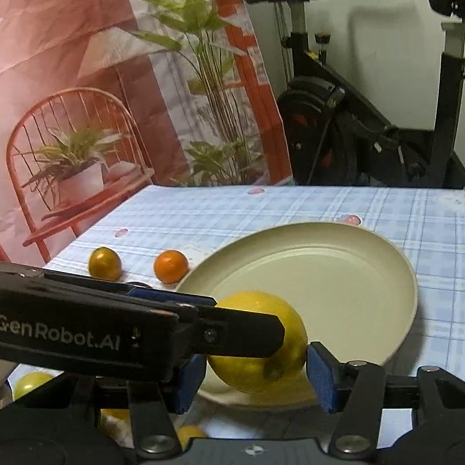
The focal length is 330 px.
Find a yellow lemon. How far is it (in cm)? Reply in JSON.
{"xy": [250, 375], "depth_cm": 13.0}
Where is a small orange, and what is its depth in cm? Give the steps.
Position in the image: (171, 265)
Edges: (157, 277), (184, 255)
Size in pixels = √((184 - 157)² + (277 - 255)²) = 35 px
Real size ≈ 3.6 cm
Distance = focal length × real size / size in pixels = 330 × 3.6 / 35 = 33.9 cm
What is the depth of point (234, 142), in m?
1.064
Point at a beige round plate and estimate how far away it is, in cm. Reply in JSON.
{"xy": [351, 287], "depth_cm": 25.5}
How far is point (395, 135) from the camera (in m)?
0.758
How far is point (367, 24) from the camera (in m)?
0.945
